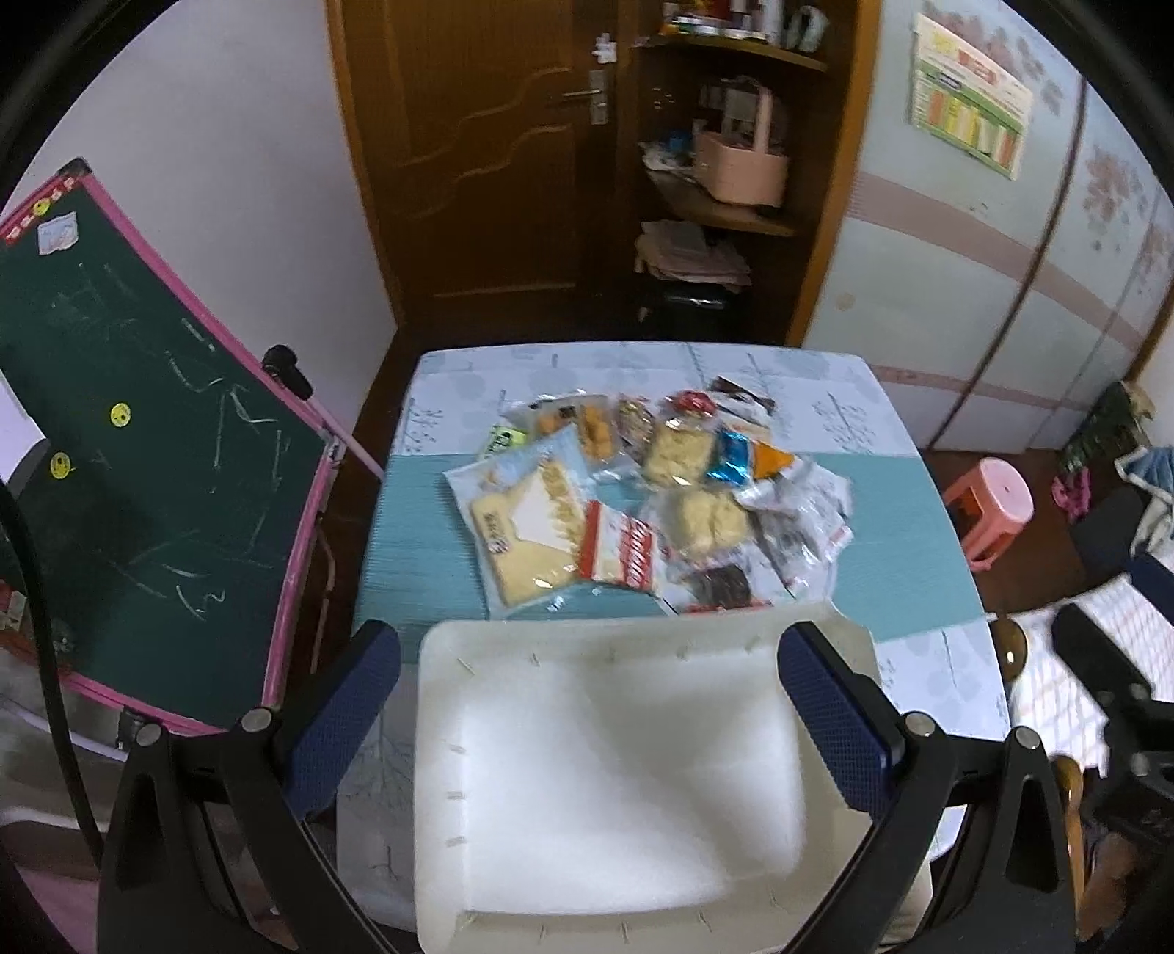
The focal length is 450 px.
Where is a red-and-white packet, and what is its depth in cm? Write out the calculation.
Pixel: (621, 548)
Edge pixels: (614, 584), (630, 516)
Apparent span = √((630 - 614)² + (584 - 516)²) = 70 px
True span ≈ 5.9 cm
Depth = focal length × true span / apparent span = 450 × 5.9 / 70 = 37.9 cm
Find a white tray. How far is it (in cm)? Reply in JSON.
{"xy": [625, 787], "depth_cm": 28.4}
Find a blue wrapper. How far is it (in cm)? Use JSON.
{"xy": [731, 465], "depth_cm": 40.8}
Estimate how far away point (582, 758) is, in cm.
29.7
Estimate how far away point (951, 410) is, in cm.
113.6
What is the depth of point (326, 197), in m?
0.925
